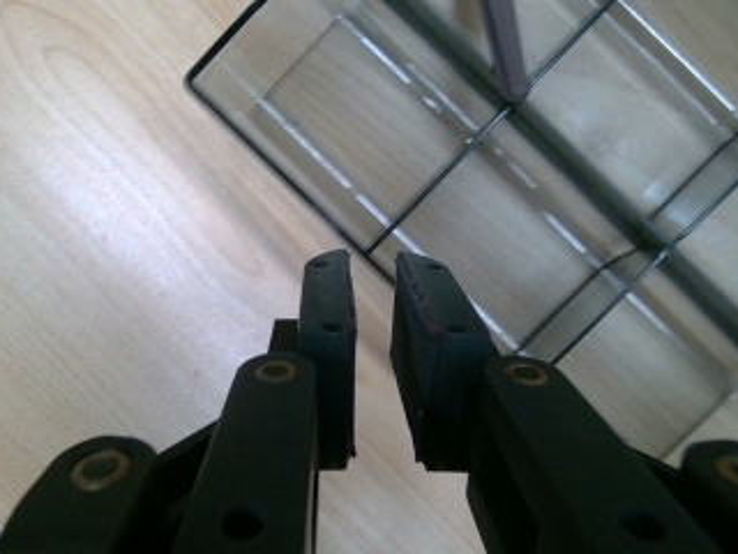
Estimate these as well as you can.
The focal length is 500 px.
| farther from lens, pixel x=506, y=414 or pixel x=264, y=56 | pixel x=264, y=56 |
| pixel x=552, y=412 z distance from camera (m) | 0.06 |
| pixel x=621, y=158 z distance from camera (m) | 0.17 |
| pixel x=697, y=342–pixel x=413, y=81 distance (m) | 0.13 |
